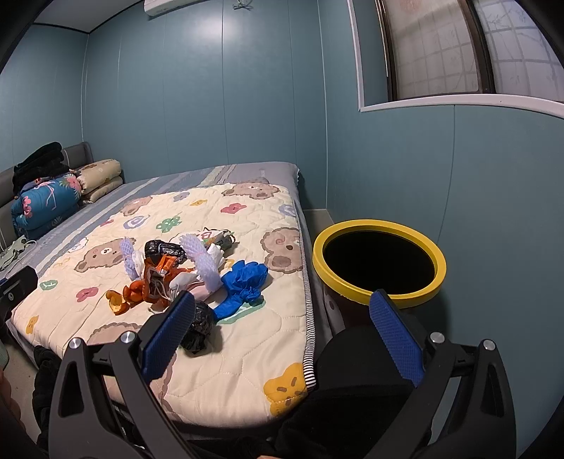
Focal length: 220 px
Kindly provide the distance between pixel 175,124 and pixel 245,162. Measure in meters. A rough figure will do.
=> It's about 0.8 m.
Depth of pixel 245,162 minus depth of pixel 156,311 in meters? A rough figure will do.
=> It's 1.5 m deeper.
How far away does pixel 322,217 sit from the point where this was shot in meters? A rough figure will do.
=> Its depth is about 1.9 m.
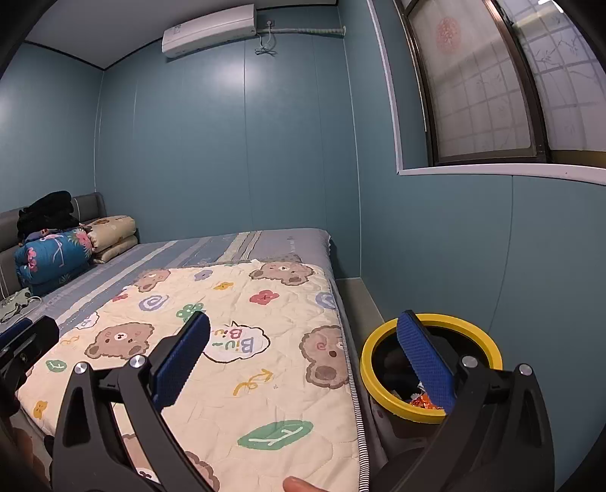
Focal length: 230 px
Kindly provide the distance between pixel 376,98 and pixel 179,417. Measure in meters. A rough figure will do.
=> It's about 1.5 m.
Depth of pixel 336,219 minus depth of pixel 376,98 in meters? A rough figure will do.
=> It's 0.8 m deeper.
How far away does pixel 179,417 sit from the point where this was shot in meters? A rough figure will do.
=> Its depth is about 0.3 m.
